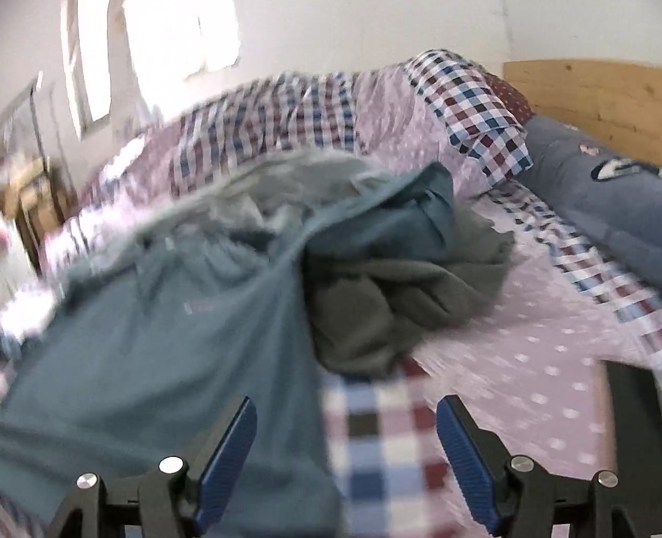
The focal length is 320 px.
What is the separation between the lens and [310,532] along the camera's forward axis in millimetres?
138

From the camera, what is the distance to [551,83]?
70.2 cm

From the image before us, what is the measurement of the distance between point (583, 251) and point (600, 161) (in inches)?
7.99

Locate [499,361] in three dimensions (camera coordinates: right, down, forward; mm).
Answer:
(135, 70, 222)

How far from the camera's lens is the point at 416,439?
185 millimetres

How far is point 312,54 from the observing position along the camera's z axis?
1090 millimetres

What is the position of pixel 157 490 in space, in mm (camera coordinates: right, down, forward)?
(-44, 51, 55)

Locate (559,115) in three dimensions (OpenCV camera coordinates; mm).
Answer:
(678, -508, 713)

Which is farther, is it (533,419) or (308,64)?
(308,64)

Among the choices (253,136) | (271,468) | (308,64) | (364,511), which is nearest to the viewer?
(364,511)

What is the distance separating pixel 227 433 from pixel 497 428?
0.184 m

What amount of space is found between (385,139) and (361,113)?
0.452 ft

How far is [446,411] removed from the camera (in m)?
0.092

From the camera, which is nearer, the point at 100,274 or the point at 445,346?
the point at 445,346

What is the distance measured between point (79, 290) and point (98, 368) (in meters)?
0.248

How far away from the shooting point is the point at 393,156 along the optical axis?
2.194 ft

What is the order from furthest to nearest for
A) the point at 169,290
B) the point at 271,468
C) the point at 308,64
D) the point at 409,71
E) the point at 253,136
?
the point at 308,64, the point at 253,136, the point at 409,71, the point at 169,290, the point at 271,468

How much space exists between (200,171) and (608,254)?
2.795ft

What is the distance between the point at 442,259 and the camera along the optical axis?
12.57 inches

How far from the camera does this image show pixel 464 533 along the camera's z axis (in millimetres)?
126

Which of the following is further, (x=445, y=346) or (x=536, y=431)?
(x=445, y=346)

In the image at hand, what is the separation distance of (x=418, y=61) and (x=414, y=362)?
718mm

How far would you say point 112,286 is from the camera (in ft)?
1.416
